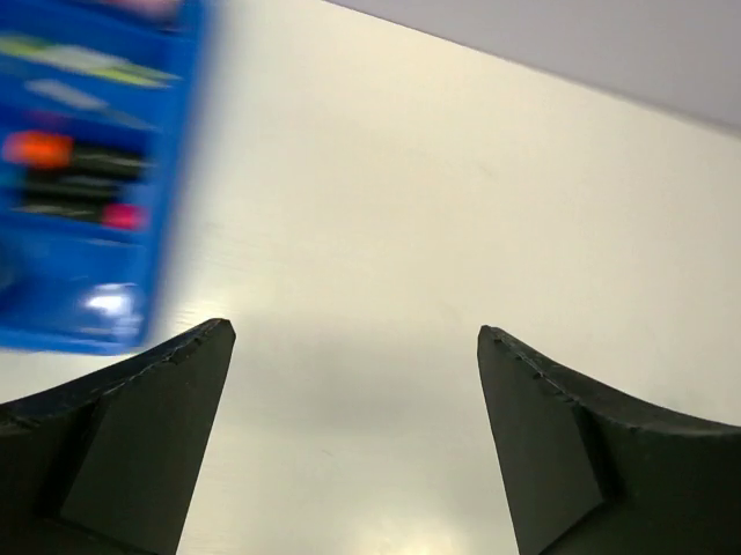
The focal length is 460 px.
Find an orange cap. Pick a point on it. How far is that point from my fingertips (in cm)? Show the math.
Where the fingertips would meet: at (351, 332), depth ≈ 14.9 cm
Orange cap: at (39, 148), depth ≈ 36.7 cm
Ahead = object depth - fingertip depth = 36.7 - 14.9 = 21.8 cm
Right of the fingertips ≈ -26.4 cm
Down from the fingertips ≈ -12.6 cm
Total distance = √(ahead² + right² + down²) = √(21.8² + (-26.4)² + (-12.6)²) = 36.5 cm
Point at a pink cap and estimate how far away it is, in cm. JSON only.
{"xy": [120, 215], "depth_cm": 38.0}
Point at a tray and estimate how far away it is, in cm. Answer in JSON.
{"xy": [155, 197], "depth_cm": 33.7}
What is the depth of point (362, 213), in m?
0.461
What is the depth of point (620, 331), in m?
0.533
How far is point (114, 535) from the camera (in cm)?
8.5
